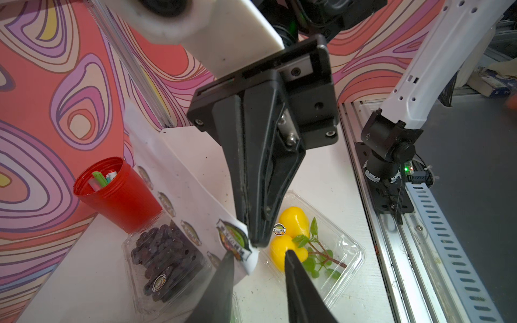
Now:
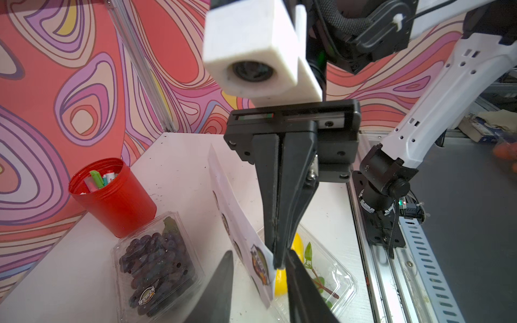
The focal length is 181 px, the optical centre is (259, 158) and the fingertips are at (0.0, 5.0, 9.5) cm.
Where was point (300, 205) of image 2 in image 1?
[283, 174]
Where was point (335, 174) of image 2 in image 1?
[319, 134]
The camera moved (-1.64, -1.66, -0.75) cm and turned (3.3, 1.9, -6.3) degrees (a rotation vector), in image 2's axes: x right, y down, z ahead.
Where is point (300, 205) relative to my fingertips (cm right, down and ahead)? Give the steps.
Same point in image 1: (283, 174)
Lens distortion: small, but non-square pixels can throw off triangulation
Depth by eye ~ 14.1 cm
Right of the camera ~ 3.2 cm
Down from the camera ~ 3.4 cm
From the fingertips = (right, down, depth) - fingertips = (3.2, 3.4, 14.1) - (0.0, 5.0, 9.5) = (3.2, -1.6, 4.6) cm
Between the fingers? no
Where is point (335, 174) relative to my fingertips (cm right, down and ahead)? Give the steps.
Same point in image 1: (319, 134)
Lens distortion: small, but non-square pixels can throw off triangulation
Depth by eye ~ 15.8 cm
Right of the camera = (x - centre x) * depth / focal length = (335 - 259) * 15.8 / 181 = 6.6 cm
Down from the camera = (y - centre y) * depth / focal length = (174 - 158) * 15.8 / 181 = 1.4 cm
From the fingertips = (right, down, depth) - fingertips = (6.6, 1.4, 15.8) - (0.0, 5.0, 9.5) = (6.6, -3.6, 6.3) cm
Between the fingers? no
